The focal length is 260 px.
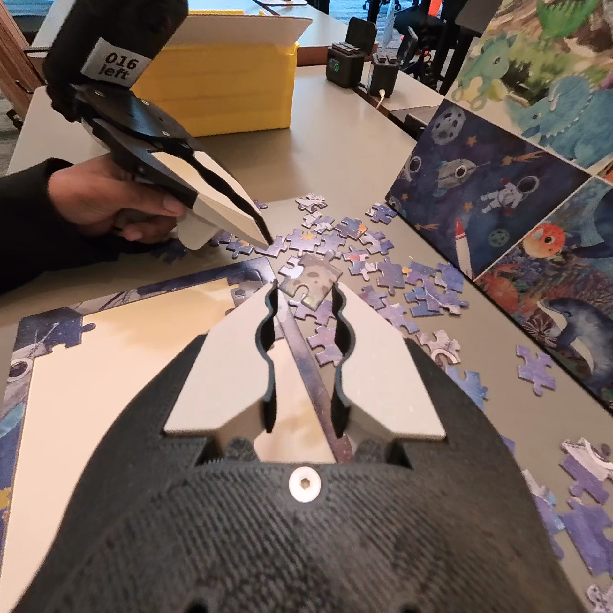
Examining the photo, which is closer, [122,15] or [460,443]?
[460,443]

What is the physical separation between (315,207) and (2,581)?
366mm

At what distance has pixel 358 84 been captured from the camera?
0.536 metres

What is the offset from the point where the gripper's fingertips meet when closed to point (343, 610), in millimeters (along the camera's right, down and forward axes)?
(5, 58, -116)

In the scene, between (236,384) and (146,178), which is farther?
(146,178)

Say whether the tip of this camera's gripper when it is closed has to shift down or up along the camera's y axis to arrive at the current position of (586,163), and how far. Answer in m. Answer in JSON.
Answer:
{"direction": "up", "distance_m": 0.090}

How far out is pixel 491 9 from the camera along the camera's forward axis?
239 mm

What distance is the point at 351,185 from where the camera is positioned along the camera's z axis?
35.0 centimetres

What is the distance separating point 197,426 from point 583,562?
0.238m

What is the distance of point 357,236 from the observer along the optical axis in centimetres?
29.2

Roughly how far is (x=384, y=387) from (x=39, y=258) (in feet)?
0.988

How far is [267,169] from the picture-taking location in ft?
1.186

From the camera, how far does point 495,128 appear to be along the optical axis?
22.7 centimetres

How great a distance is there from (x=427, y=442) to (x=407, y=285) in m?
0.218

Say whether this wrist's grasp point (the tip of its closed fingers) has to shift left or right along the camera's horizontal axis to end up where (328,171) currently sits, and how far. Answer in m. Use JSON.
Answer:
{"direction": "right", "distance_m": 0.031}

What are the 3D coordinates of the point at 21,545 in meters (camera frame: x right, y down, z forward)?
(-0.156, 0.131, 0.141)

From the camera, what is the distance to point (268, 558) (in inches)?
1.62

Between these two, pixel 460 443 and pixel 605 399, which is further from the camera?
pixel 605 399

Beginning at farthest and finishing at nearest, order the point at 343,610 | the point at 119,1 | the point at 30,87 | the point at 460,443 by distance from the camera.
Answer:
the point at 30,87 → the point at 119,1 → the point at 460,443 → the point at 343,610

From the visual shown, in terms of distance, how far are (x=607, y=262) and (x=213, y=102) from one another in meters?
0.470

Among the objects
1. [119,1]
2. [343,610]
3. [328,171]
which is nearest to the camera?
[343,610]

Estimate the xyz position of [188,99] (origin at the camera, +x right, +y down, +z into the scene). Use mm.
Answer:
(-162, -284, 353)

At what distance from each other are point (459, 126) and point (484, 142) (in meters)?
0.032

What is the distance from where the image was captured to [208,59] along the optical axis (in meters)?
0.322

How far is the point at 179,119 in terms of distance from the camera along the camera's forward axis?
370 millimetres

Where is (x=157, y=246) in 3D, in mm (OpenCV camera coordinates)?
(-156, -63, 269)

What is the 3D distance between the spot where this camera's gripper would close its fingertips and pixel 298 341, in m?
0.079
